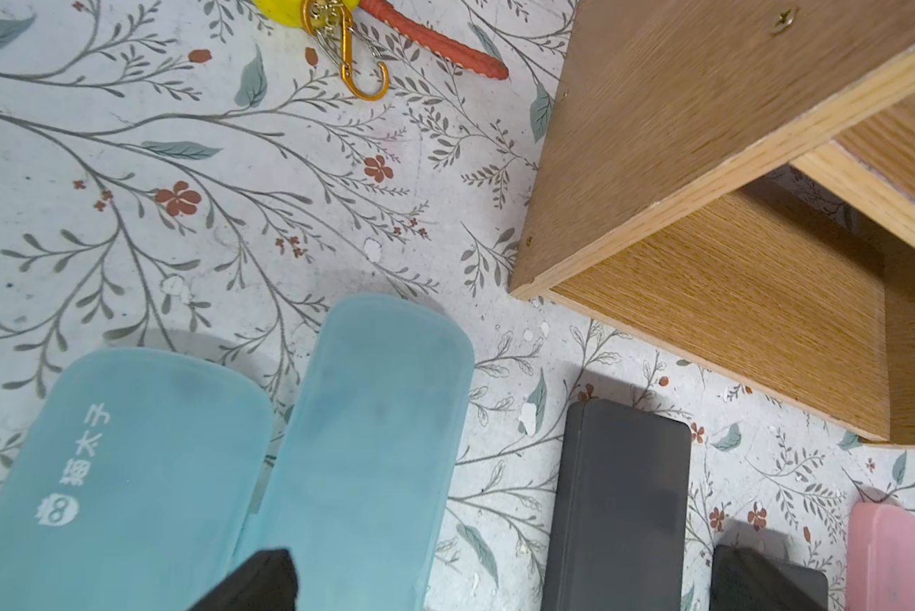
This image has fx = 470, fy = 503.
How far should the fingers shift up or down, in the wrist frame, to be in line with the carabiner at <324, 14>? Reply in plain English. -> A correction of 10.4 cm up.
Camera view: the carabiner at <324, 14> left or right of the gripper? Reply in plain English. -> left
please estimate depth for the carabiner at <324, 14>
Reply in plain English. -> It's about 21.8 cm away.
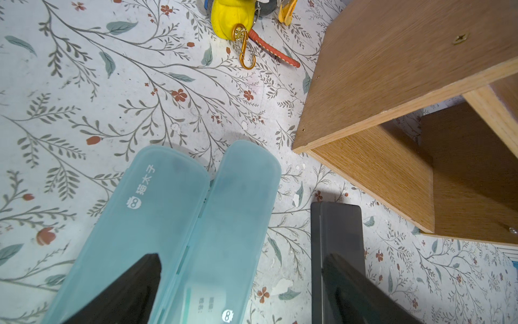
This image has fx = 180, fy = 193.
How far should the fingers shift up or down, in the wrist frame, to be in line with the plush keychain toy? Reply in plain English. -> A correction of 13.5 cm up.
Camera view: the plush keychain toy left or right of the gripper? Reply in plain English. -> left
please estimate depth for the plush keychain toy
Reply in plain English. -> It's about 21.1 cm away.
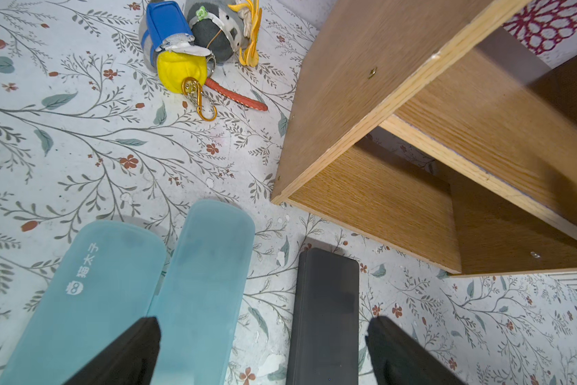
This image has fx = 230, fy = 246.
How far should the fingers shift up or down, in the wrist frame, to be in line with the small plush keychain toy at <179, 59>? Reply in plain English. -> A correction of 9.9 cm up.
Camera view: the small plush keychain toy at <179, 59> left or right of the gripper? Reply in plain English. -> left
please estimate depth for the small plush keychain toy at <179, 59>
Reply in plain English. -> It's about 24.9 cm away.
